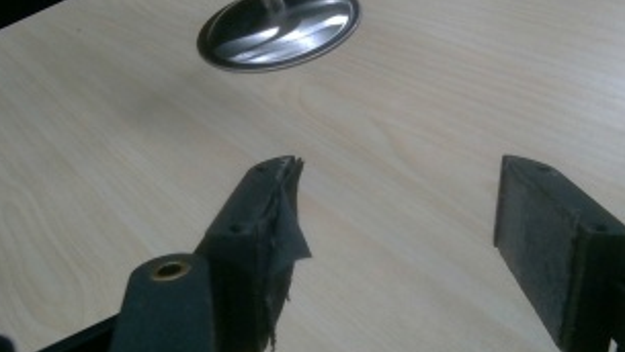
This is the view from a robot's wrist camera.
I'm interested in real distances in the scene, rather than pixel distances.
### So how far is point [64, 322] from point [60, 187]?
105 mm

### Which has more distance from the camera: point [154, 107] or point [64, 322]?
point [154, 107]

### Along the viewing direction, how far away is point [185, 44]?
403 mm

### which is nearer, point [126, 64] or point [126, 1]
point [126, 64]

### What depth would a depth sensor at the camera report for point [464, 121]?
268 mm

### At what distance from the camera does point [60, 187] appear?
307 mm

